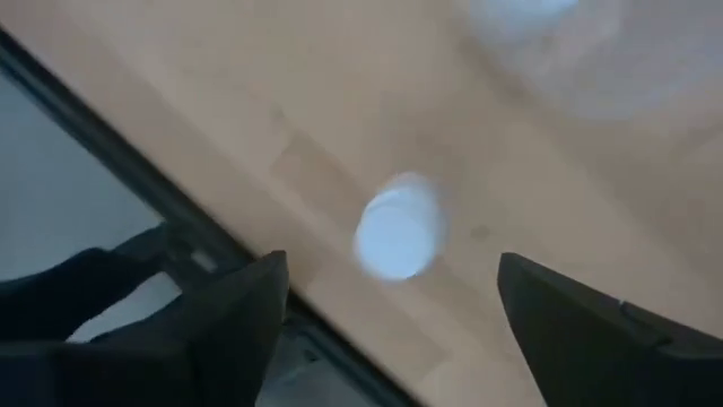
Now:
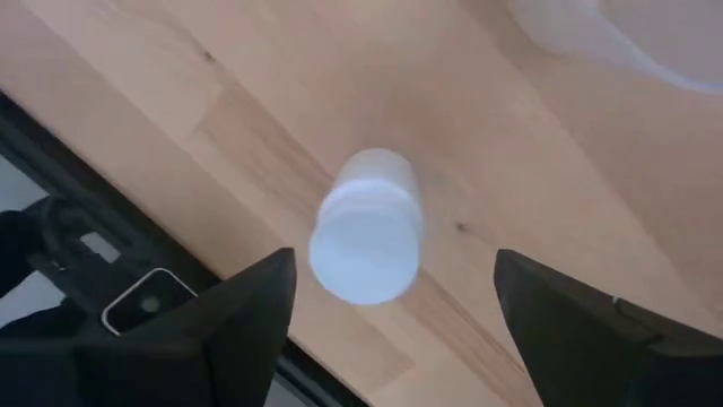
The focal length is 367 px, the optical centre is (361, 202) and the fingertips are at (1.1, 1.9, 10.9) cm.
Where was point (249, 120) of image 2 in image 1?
[311, 159]
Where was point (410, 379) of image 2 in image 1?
[447, 371]
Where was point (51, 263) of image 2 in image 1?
[169, 272]
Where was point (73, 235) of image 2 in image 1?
[185, 252]
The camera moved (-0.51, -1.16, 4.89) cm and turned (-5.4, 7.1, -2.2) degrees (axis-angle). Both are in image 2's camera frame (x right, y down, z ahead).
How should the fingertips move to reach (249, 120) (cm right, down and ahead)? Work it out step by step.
Same point in image 1: (311, 159)
Lens distortion: small
Without the rotation = (311, 159) rotated by (5.4, -7.1, 2.2) degrees = (265, 119)
Parallax in x = 265 - 249 = 16 px
Pixels from centre = 265 - 361 = -96 px
Depth = (focal length * move right - pixels from centre * move ahead) / parallax = (367 * (-0.51) - (-96) * 4.89) / 16 = (-187.17 - (-469.44)) / 16 = 282.27 / 16 = 17.6 cm
Right of the camera = (x - centre x) * depth / focal length = (249 - 361) * 17.6 / 367 = -5.4 cm
Down from the camera = (y - centre y) * depth / focal length = (120 - 202) * 17.6 / 367 = -3.9 cm
Offset = (right, down, depth) - fingertips = (-5.4, -3.9, 17.6) - (1.1, 1.9, 10.9) = (-6.5, -5.8, 6.7) cm
Between the fingers? no
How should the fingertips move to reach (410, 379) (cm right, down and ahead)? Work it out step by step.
Same point in image 1: (447, 371)
Lens distortion: small
Without the rotation = (447, 371) rotated by (5.4, -7.1, 2.2) degrees = (392, 330)
Parallax in y = 330 - 379 = -49 px
Pixels from centre = 330 - 202 = 128 px
Depth = (focal length * move down - pixels from centre * move ahead) / parallax = (367 * (-1.16) - 128 * 4.89) / (-49) = (-425.72 - 625.92) / (-49) = -1051.64 / (-49) = 21.5 cm
Right of the camera = (x - centre x) * depth / focal length = (410 - 361) * 21.5 / 367 = 2.9 cm
Down from the camera = (y - centre y) * depth / focal length = (379 - 202) * 21.5 / 367 = 10.4 cm
Offset = (right, down, depth) - fingertips = (2.9, 10.4, 21.5) - (1.1, 1.9, 10.9) = (1.8, 8.5, 10.6) cm
Between the fingers? no
